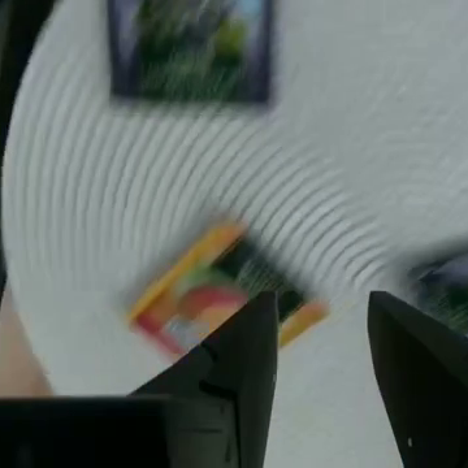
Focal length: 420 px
Input: Tell the distance of the fingers tips to the orange-and-white packet located at <217, 289>. Report lengths in meters. A rough figure will do. Tell me briefly.
Output: The distance from the fingertips to the orange-and-white packet located at <217, 289> is 0.09m.
